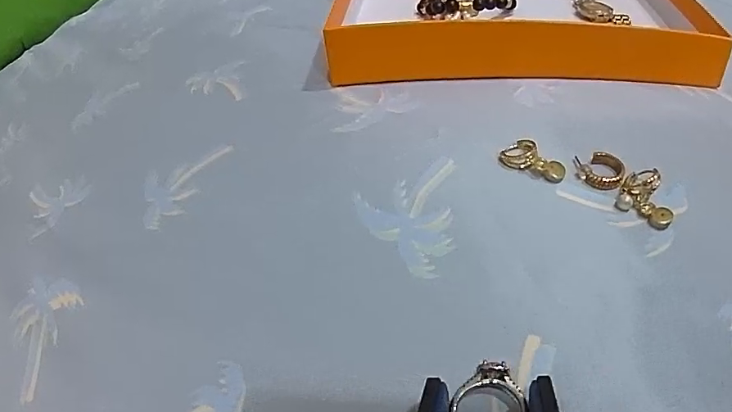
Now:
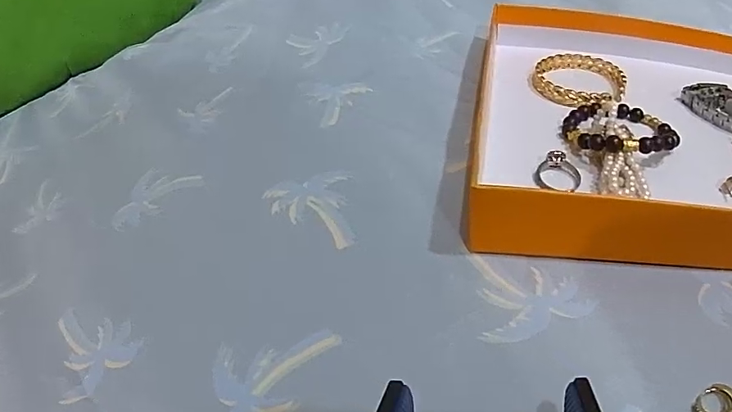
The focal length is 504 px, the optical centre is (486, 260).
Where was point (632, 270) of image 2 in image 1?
[459, 84]
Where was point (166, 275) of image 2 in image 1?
[112, 144]
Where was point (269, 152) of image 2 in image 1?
[190, 58]
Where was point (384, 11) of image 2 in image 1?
out of view
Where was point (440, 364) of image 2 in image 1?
[302, 150]
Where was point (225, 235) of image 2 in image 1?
[156, 111]
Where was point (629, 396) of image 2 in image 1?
[444, 153]
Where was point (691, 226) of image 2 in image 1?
[497, 39]
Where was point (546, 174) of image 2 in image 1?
hidden
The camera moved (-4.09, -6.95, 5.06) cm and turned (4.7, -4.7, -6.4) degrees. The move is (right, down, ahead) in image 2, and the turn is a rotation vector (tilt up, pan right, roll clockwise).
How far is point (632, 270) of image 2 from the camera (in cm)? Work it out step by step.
Match in image 1: (459, 84)
Lens distortion: too large to triangulate
Depth by eye ≈ 18.7 cm
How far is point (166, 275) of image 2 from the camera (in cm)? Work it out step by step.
Match in image 1: (112, 144)
Lens distortion: too large to triangulate
Depth by eye ≈ 17.4 cm
